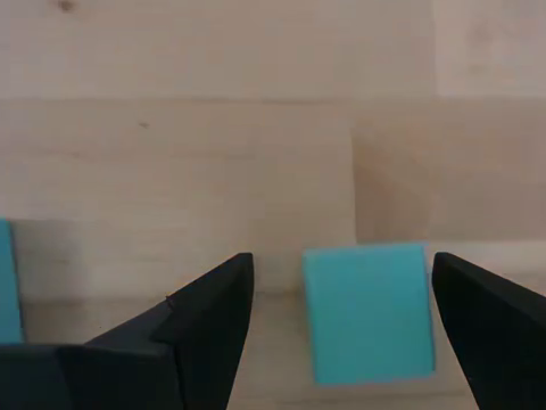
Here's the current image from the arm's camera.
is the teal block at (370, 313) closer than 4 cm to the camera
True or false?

False

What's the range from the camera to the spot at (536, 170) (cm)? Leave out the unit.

13.9

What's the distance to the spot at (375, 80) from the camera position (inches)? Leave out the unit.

5.5

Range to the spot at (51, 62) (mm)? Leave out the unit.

137

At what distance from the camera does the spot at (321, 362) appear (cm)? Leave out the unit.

9.8

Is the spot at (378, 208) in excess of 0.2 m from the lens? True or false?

False

